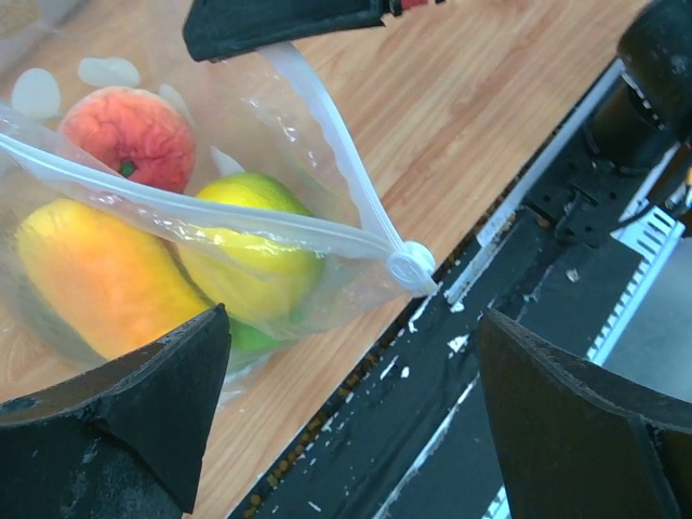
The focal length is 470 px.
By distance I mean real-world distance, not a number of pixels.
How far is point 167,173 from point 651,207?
14.65 inches

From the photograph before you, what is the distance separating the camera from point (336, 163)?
0.607 feet

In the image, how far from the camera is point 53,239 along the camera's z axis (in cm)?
22.3

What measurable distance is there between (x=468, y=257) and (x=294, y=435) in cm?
18.1

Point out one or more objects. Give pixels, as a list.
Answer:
- zipper [161, 198]

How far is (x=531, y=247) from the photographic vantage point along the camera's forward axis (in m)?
0.36

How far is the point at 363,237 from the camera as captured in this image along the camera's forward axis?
17.4 cm

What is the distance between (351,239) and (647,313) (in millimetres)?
291

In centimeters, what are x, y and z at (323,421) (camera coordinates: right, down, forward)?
(-1.5, 10.9, 31.4)

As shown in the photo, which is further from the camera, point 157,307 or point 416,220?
point 416,220

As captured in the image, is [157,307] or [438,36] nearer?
[157,307]

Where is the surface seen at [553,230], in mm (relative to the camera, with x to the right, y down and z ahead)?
(163, -23, 363)

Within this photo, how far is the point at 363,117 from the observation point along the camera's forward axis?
1.292 ft

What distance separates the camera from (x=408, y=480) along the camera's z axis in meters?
0.30

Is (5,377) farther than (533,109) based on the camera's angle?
No

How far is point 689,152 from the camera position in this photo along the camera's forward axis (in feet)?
1.30

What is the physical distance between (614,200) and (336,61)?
26.1 cm

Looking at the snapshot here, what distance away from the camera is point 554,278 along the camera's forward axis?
1.154 ft
